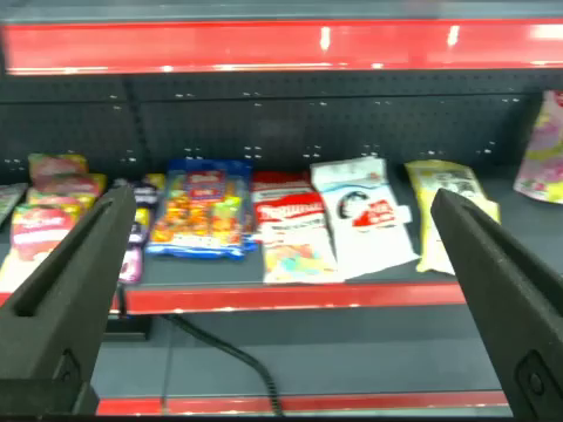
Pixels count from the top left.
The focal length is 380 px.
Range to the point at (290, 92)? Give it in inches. 27.5
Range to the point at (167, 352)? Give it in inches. 36.5
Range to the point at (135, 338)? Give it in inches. 36.3
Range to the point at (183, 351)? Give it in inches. 36.7
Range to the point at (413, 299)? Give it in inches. 25.7
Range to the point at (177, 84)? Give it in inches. 26.5
